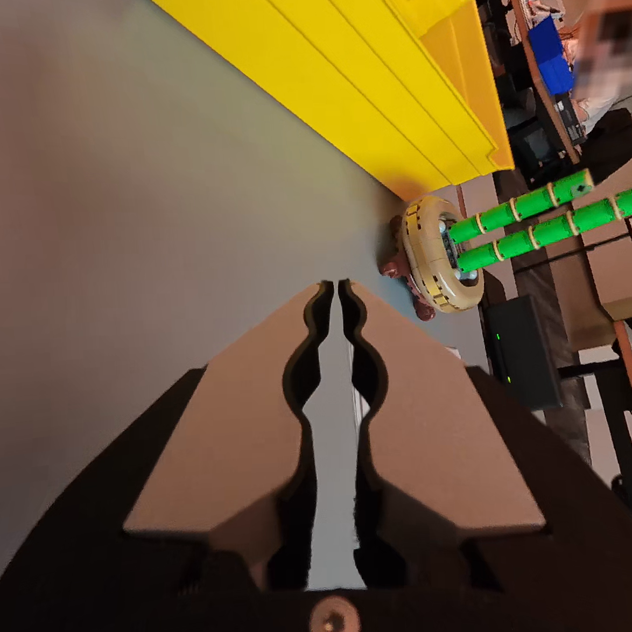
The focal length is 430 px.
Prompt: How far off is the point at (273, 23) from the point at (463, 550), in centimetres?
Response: Approx. 28.0 cm.

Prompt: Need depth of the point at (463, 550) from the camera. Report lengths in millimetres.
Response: Approx. 61 mm.

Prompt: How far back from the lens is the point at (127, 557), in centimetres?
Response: Approx. 6.2 cm.

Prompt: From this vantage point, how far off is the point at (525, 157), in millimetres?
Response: Approx. 2751 mm.

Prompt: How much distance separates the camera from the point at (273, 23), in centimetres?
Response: Approx. 25.2 cm.

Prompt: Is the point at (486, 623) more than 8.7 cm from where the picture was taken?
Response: No.

